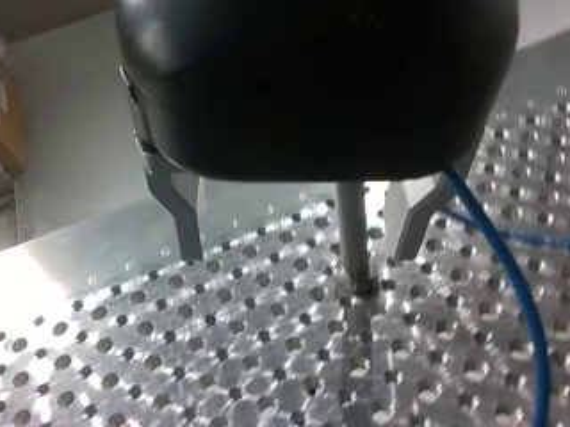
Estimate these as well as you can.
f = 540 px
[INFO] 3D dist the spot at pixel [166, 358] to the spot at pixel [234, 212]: 9.1 centimeters
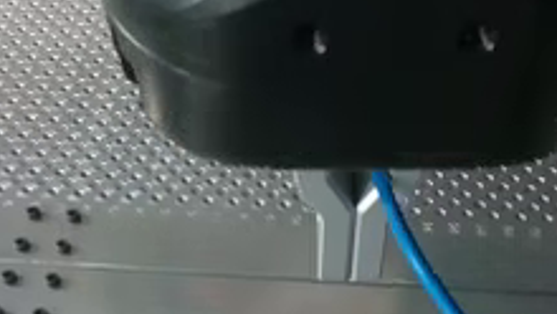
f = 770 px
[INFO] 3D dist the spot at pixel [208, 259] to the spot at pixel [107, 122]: 17.1 centimeters
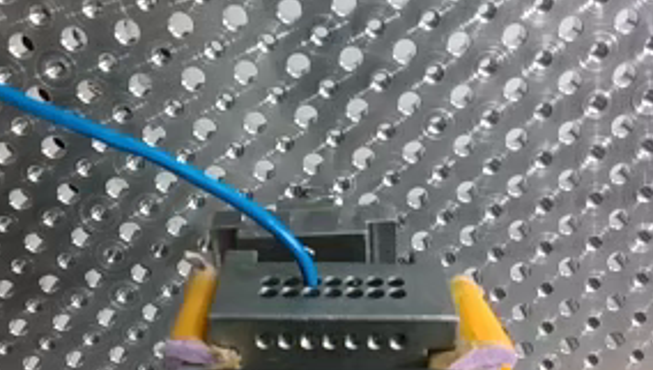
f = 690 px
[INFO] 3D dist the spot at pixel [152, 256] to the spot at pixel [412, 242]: 10.9 centimeters
